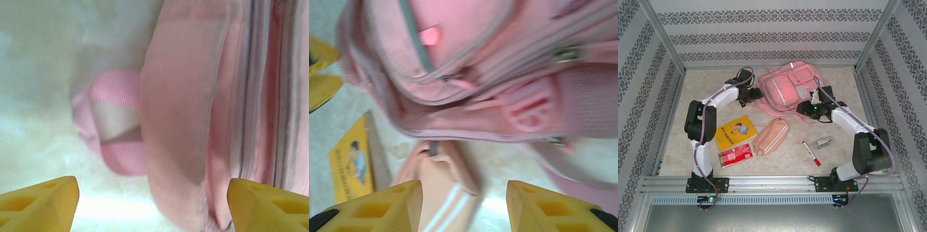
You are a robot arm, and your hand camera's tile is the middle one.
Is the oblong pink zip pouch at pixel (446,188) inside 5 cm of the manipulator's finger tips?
Nope
